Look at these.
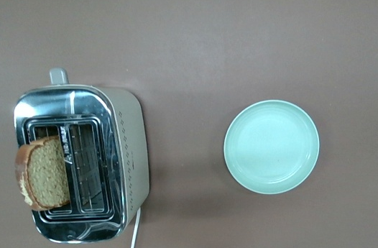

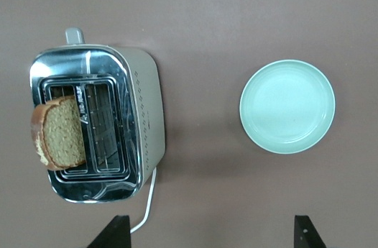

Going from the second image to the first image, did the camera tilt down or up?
Up.
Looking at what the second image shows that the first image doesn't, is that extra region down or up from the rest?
Down.
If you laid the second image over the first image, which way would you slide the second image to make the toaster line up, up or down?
Down.
